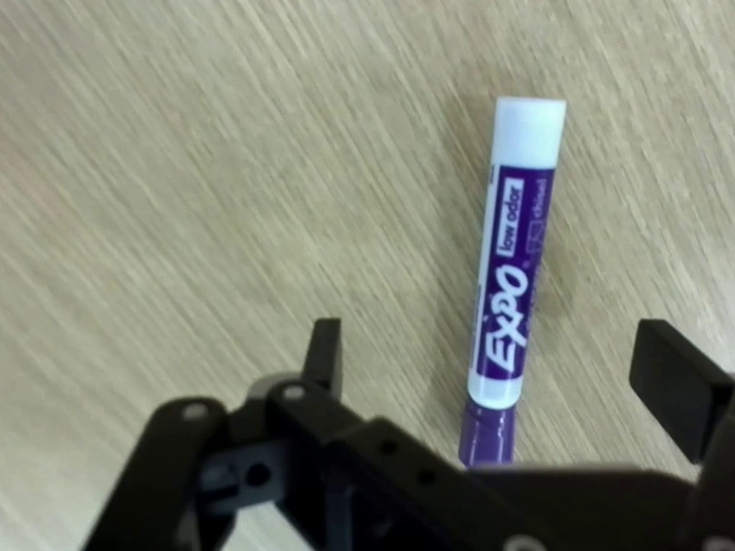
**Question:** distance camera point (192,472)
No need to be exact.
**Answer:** Roughly 9cm from the viewpoint.

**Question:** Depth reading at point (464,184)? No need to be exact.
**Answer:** 18cm or so.

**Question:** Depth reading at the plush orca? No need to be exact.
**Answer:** I can't answer that: there isn't a plush orca in the photo.

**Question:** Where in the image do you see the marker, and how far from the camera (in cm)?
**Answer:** (514,259), 17cm

